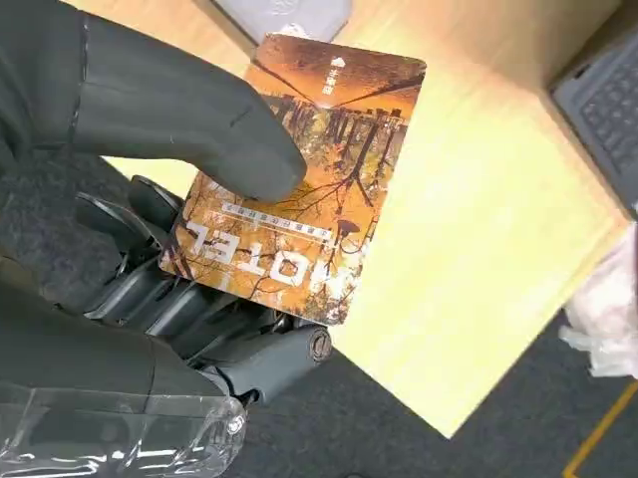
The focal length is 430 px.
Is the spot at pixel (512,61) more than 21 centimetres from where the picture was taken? yep
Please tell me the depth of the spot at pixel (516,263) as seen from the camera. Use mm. roughly 529 millimetres
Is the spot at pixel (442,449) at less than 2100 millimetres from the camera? yep
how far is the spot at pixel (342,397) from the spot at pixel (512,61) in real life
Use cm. roughly 112.5 centimetres
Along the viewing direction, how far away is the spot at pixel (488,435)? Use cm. roughly 158.2 centimetres
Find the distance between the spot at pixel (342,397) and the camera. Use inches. roughly 53.3 inches
